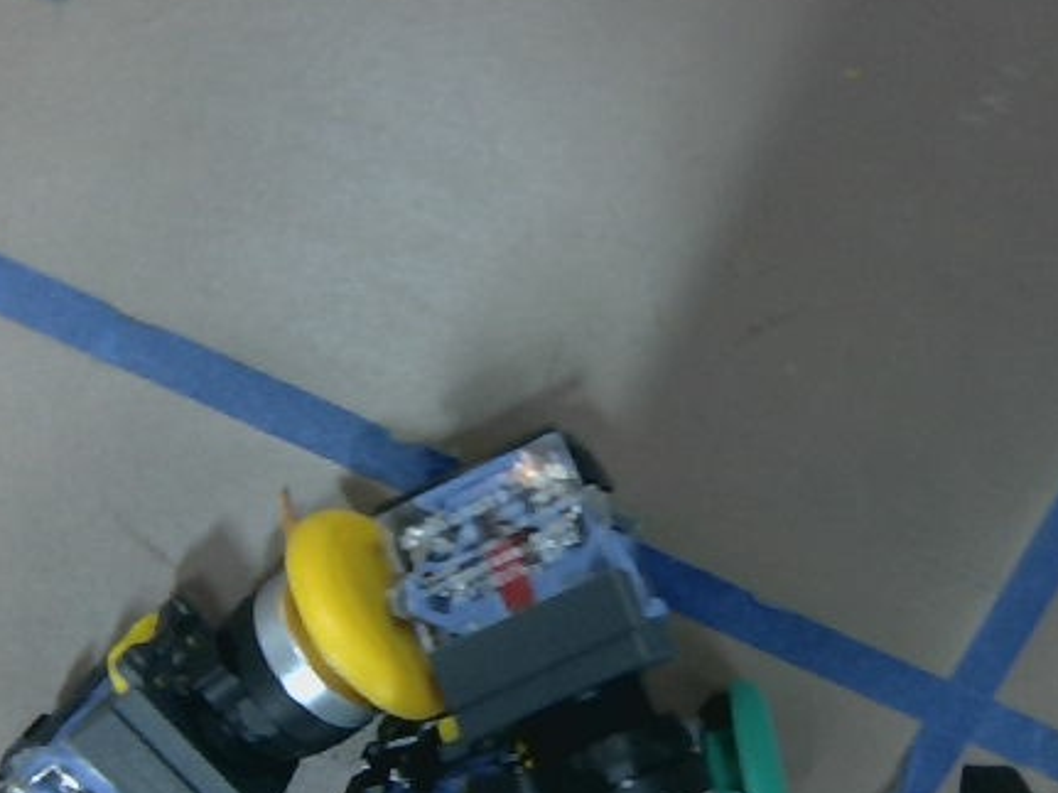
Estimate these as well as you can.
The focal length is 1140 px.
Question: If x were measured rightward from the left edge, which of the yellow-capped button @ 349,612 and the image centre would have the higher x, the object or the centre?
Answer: The centre

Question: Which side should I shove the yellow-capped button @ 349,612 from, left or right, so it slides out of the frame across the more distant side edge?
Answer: Left

